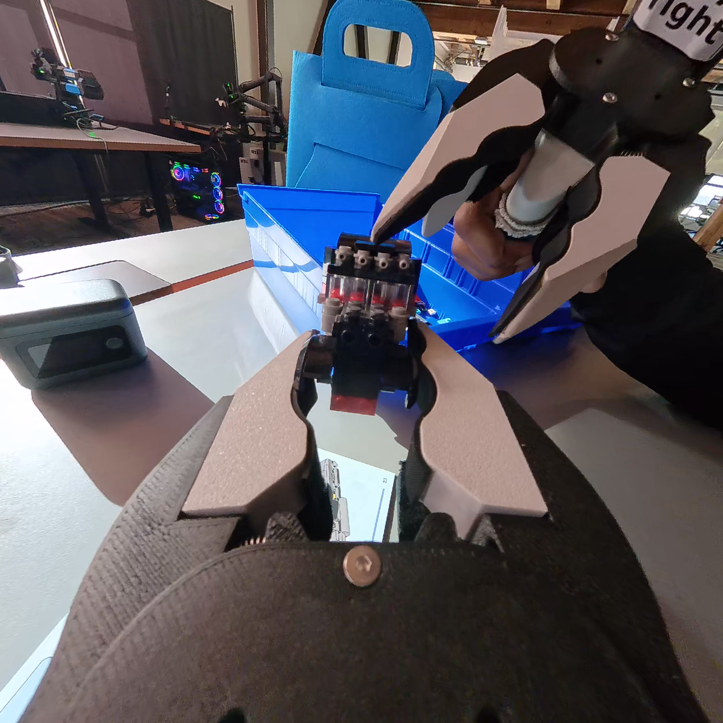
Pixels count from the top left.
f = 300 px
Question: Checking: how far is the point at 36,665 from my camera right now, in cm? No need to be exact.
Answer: Around 12 cm.

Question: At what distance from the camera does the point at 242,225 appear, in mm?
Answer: The camera is 578 mm from the point at 242,225.

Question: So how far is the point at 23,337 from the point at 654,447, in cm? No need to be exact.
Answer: Close to 50 cm.

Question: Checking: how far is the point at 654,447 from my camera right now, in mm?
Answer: 278 mm from the camera.

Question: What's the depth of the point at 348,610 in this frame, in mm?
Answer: Around 45 mm.

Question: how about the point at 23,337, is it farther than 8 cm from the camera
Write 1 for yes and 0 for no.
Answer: 1

